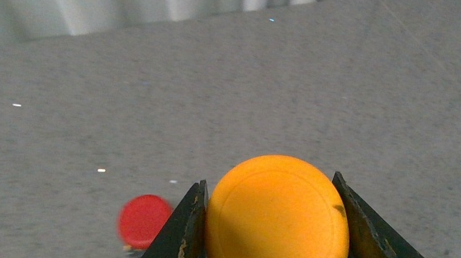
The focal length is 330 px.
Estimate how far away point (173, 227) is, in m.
0.07
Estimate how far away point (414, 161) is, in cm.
35.2
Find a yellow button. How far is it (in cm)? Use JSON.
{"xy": [278, 237], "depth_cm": 8.1}
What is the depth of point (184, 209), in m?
0.08
